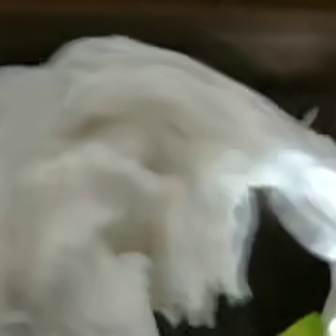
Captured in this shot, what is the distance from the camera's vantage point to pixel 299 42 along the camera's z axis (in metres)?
0.117

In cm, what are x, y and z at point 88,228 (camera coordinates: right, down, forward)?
(-1.2, 0.9, 8.9)

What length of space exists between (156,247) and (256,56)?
0.045 metres

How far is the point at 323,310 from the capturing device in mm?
107

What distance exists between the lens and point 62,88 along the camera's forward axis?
9.5cm

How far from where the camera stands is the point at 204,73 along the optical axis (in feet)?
0.333

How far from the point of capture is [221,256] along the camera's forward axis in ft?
0.314

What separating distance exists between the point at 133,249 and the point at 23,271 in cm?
1.6

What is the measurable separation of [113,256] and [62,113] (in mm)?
24

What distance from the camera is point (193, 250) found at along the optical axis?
0.310 ft

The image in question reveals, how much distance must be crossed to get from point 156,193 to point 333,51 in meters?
0.051

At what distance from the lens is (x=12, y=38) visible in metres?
0.102

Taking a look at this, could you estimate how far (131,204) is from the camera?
0.092 metres

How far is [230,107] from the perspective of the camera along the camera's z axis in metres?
0.100

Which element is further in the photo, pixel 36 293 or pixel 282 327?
pixel 282 327

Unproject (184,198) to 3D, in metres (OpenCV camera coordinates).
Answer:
(0.002, 0.005, 0.095)

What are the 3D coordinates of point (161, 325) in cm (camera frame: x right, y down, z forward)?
(-0.1, 2.2, 8.7)
